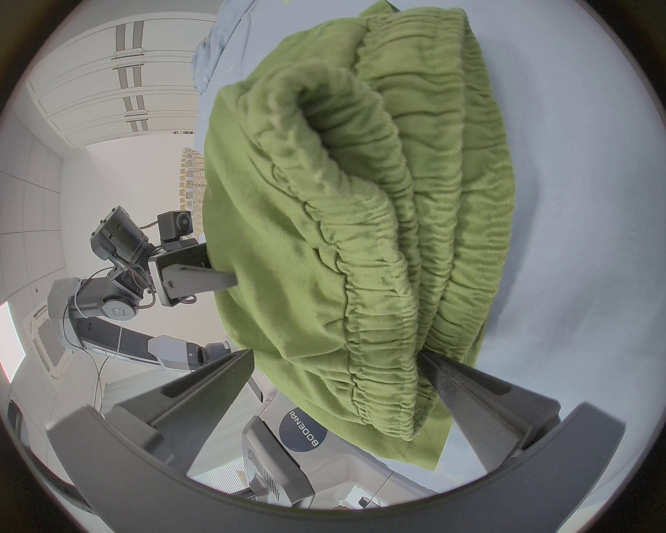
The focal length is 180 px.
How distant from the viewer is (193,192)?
0.35 meters

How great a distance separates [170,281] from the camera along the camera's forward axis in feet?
0.42

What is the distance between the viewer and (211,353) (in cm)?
37.4

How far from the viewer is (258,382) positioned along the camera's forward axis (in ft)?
1.10

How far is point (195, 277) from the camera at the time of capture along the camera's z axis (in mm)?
131

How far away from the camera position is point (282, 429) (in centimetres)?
22.2

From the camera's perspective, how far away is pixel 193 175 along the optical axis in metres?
0.34

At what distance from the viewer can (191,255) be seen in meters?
0.15
